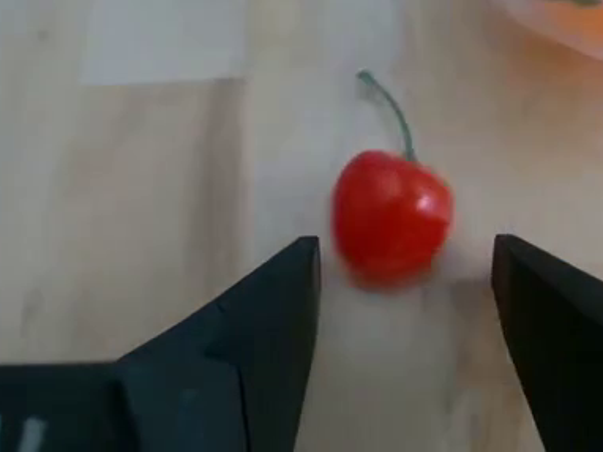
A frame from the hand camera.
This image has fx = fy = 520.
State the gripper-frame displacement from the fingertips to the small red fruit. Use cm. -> left 0.5 cm, up 1.1 cm and forward 0.2 cm
